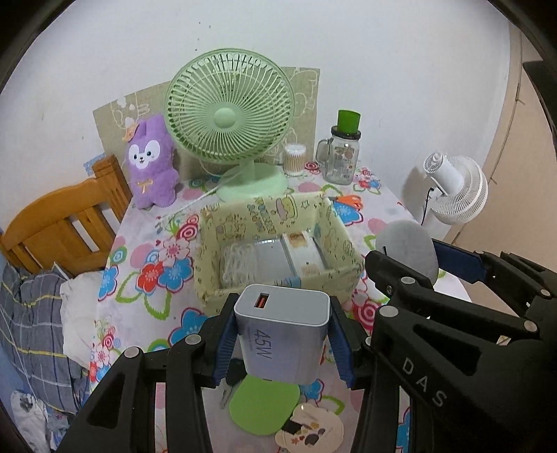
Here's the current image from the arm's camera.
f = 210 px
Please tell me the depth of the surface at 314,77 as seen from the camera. 429 millimetres
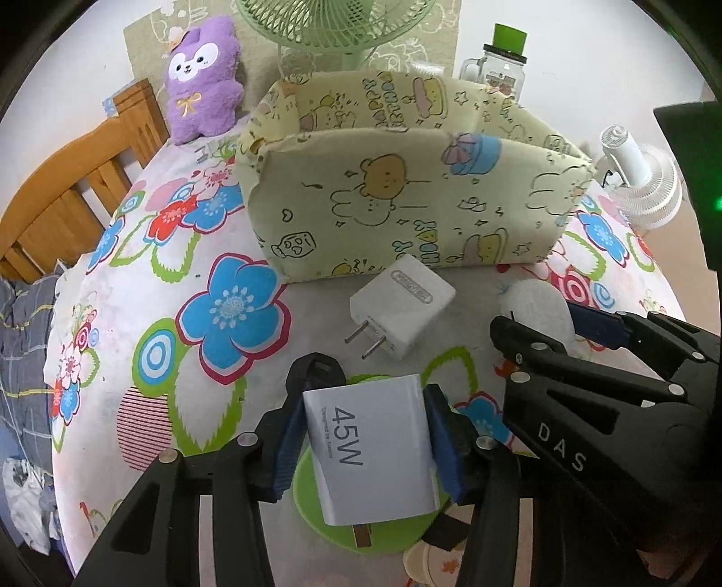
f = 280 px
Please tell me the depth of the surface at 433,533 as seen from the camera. 102 millimetres
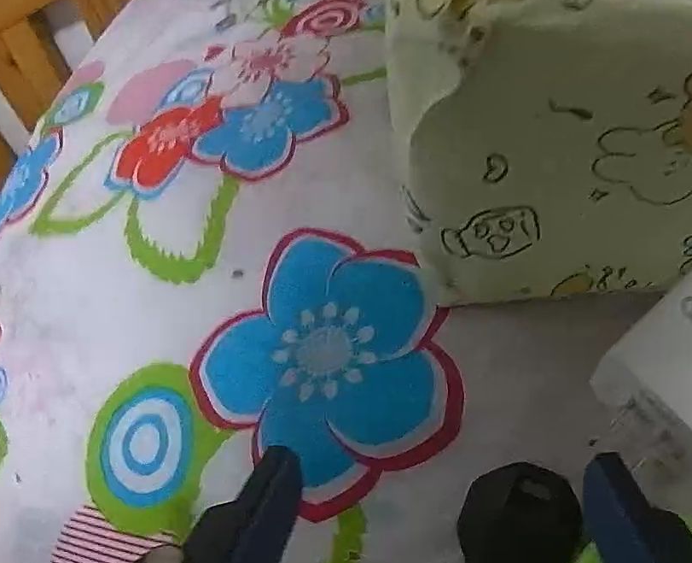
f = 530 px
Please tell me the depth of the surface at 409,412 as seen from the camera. 145 millimetres
